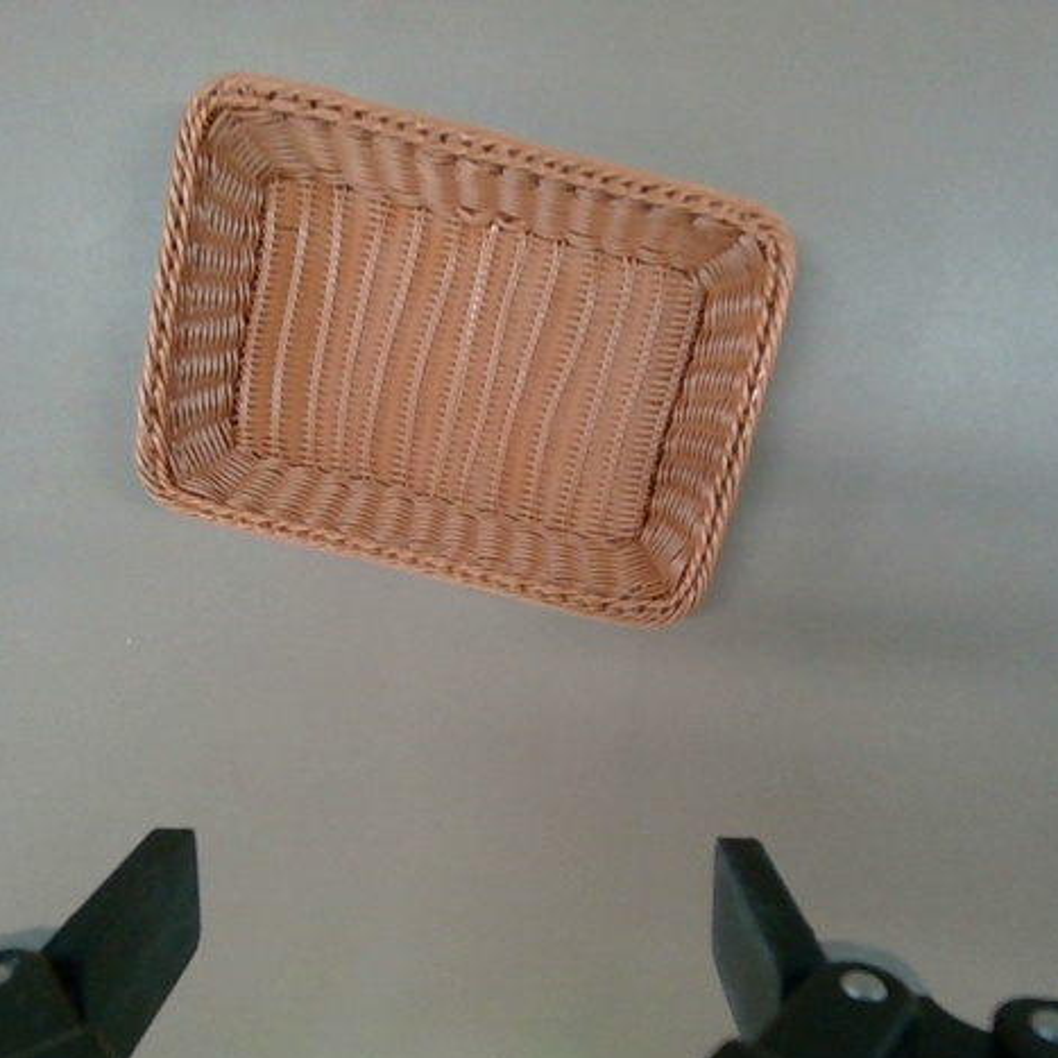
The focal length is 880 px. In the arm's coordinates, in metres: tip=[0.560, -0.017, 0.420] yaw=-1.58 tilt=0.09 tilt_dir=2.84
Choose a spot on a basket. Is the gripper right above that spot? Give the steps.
Basket: pixel (456, 352)
Where the gripper would land: (512, 541)
Error right in the picture ≈ -0.033 m
Error up in the picture ≈ 0.119 m
Picture right, in the arm's axes = (cos(yaw), sin(yaw)) = (cos(-1.58), sin(-1.58)) = (-0.009, -1.000)
Picture up, in the arm's axes = (-sin(yaw), cos(yaw)) = (1.000, -0.009)
Move = error right * picture right + error up * picture up = -0.033 * (-0.009, -1.000) + 0.119 * (1.000, -0.009) = (0.119, 0.032) m
Goal = tip + move = (0.560, -0.017) + (0.119, 0.032) = (0.679, 0.015) m
Distance to move = sqrt(0.119^2 + 0.032^2) = 0.123 m
Lined up (within 0.02 m)? 0.123 >= 0.02, so no
